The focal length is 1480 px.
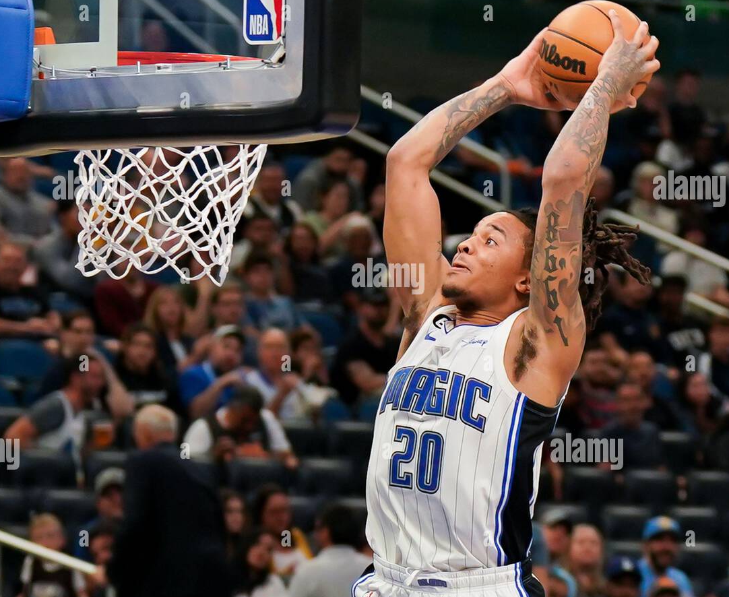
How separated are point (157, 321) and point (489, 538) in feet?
12.0

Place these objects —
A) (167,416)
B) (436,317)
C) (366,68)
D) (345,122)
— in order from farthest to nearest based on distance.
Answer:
1. (366,68)
2. (167,416)
3. (436,317)
4. (345,122)

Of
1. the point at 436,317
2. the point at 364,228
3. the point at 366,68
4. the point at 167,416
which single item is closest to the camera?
the point at 436,317

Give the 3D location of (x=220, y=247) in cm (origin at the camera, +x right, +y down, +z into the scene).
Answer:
(-38, -13, 387)

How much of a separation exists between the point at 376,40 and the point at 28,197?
2881mm

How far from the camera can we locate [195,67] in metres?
3.44

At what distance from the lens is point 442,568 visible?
346 cm

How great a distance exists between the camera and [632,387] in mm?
7149

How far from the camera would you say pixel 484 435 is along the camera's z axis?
3.46 m

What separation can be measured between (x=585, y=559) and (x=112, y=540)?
6.55 feet

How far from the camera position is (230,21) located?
11.3 ft

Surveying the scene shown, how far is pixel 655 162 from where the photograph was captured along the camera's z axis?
8.81 m

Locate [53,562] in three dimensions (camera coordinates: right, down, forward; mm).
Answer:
(-1231, 1044, 5873)

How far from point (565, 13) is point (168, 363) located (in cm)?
348

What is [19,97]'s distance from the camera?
3.60 metres

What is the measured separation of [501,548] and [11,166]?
445 cm

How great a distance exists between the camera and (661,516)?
6.88 metres

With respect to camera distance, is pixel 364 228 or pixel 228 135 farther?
pixel 364 228

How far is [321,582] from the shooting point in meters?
5.70

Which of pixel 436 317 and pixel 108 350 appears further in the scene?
pixel 108 350

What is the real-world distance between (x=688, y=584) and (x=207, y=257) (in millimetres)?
2783

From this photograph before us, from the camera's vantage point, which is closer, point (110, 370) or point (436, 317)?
point (436, 317)

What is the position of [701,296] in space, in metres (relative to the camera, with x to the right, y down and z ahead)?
(1.87, -0.01, 8.21)
